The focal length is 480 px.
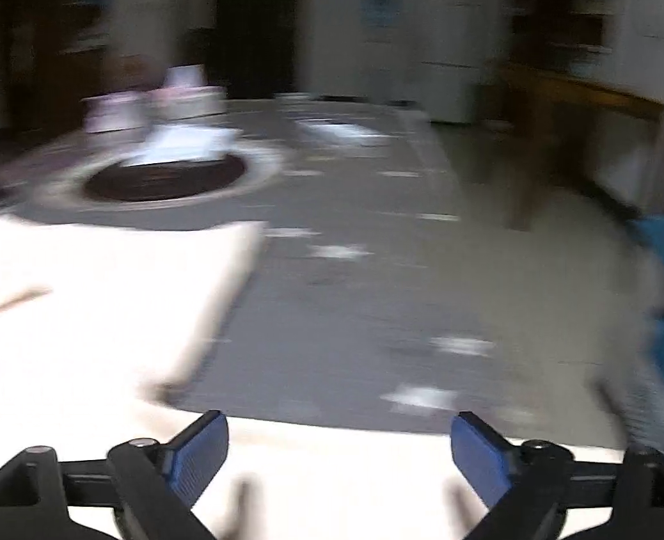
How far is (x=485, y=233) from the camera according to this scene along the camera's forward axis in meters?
2.122

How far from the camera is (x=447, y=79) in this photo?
4.227 metres

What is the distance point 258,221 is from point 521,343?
1.189 meters

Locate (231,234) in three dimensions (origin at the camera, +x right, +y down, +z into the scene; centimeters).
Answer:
(-8.0, -2.9, 37.4)

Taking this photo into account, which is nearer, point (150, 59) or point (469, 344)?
point (469, 344)

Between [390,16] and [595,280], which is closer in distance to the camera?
[595,280]

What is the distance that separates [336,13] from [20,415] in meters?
4.931

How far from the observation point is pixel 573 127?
289.4 centimetres

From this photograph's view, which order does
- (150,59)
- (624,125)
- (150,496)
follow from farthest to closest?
(150,59), (624,125), (150,496)

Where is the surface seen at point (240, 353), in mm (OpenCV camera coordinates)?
(-50, 45, 253)

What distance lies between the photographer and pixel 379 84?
4.632 meters

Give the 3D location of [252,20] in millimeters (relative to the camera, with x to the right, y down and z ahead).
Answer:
(-819, -2575, 4369)

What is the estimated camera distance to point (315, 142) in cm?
68.9

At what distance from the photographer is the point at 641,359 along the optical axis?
0.865m

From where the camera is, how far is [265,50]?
14.799 feet

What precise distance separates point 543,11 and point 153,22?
340.4cm

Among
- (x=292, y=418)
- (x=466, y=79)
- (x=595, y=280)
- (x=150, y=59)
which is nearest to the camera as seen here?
(x=292, y=418)

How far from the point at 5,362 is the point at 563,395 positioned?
1.277 metres

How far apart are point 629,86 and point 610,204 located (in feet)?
2.344

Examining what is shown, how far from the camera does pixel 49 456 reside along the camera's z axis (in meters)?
0.077

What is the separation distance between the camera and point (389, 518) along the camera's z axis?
0.520ft

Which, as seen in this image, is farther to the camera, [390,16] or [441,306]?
[390,16]

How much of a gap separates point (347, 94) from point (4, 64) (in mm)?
3543
